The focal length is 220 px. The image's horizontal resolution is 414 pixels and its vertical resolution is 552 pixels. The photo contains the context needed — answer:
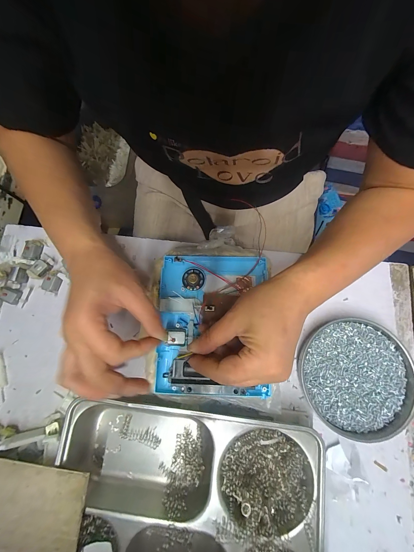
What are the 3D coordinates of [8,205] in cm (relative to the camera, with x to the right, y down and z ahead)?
(-31.8, -11.3, 36.1)

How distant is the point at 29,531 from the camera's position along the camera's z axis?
0.752 feet

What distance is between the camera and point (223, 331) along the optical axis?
0.204 meters

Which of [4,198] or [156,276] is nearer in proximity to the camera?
[156,276]

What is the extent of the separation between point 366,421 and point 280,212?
32.4 cm

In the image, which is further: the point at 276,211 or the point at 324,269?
the point at 276,211

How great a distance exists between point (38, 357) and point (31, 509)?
156 mm

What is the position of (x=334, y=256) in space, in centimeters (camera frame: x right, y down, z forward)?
(12.5, -1.9, 21.9)

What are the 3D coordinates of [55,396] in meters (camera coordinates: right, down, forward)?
(-0.197, 0.157, 0.295)

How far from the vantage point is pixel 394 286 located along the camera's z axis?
0.320 m

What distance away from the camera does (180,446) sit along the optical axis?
27.2 centimetres

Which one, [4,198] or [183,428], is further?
[4,198]

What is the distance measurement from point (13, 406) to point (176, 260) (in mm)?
283

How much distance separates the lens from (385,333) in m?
0.288

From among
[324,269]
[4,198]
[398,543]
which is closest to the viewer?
[324,269]

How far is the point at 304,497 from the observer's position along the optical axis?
9.27 inches

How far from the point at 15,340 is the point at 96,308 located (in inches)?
8.50

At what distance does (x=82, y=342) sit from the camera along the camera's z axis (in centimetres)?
18.6

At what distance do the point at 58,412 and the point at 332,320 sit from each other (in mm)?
369

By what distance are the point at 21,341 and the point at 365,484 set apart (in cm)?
46.9

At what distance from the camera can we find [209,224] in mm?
400

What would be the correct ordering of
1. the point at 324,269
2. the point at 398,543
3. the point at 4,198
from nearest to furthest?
the point at 324,269, the point at 398,543, the point at 4,198

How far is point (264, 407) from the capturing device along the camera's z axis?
0.259 m
